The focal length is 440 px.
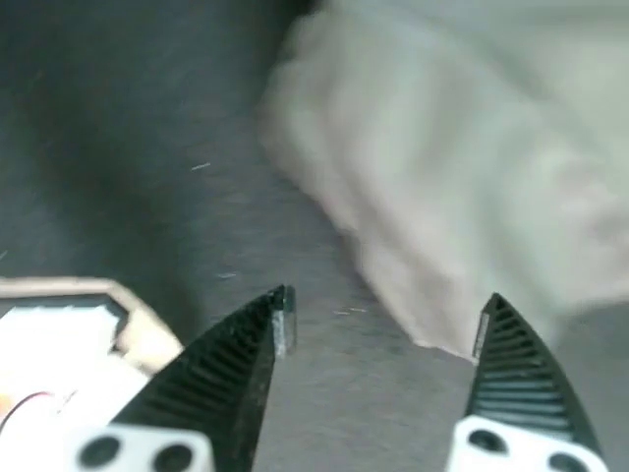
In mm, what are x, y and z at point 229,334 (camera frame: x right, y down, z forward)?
(-24, 24, 108)

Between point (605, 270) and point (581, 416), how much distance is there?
3.63 inches

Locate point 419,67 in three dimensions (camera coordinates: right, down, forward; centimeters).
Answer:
(2.7, -4.9, 12.9)

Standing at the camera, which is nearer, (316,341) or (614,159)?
(614,159)

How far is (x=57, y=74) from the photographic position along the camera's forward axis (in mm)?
144

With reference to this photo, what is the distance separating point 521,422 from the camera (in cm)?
8.0

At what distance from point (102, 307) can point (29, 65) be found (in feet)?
0.314

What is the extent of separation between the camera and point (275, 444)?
0.230 metres

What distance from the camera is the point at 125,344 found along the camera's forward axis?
0.203m

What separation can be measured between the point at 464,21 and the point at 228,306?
13.4 centimetres

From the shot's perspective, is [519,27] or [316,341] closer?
[519,27]

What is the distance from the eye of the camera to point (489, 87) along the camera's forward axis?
129mm

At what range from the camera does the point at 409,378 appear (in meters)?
0.193

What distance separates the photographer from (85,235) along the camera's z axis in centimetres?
17.5

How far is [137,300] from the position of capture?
189 mm

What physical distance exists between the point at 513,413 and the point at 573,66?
3.82 inches

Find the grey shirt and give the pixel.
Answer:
(463, 197)
